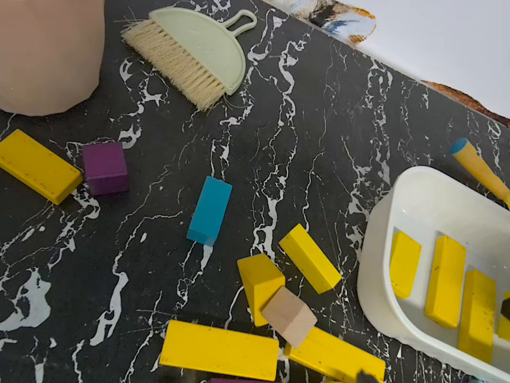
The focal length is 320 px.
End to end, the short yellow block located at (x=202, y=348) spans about 8.8 cm.
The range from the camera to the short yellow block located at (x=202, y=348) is 24.4 cm.
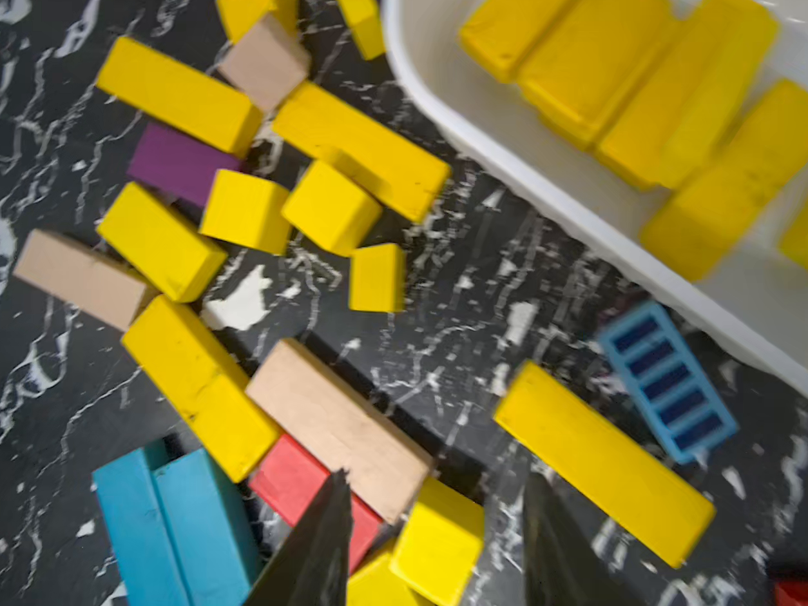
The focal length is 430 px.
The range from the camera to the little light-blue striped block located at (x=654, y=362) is 18.6 cm.
